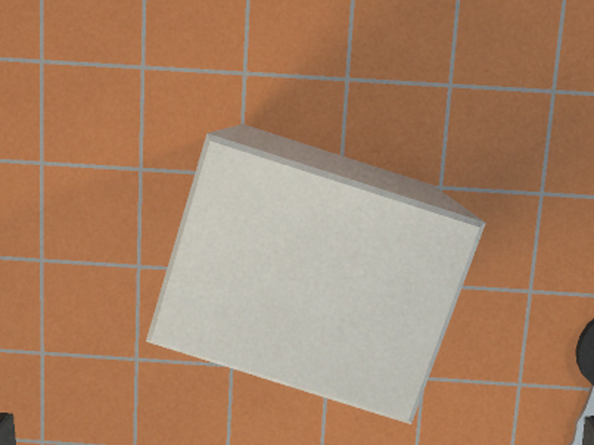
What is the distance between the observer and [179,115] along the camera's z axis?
0.710 ft

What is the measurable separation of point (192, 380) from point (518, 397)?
106mm

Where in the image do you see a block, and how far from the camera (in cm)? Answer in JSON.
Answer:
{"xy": [314, 271], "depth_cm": 14.9}

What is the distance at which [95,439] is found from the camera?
23.5 cm

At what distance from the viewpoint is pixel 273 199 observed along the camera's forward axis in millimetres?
147

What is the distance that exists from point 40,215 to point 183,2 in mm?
80

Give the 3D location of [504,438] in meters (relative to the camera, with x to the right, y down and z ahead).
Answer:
(0.068, 0.070, 0.231)

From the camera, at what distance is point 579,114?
0.698 feet

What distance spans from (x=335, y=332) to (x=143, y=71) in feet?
0.356

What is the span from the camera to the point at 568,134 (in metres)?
0.214

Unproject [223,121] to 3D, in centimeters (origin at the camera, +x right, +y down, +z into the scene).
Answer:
(-2.3, -3.1, 21.6)

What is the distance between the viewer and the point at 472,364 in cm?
22.7

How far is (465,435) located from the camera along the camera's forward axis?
0.231 meters

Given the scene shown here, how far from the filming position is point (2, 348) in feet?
0.757

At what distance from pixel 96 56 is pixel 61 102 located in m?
0.018
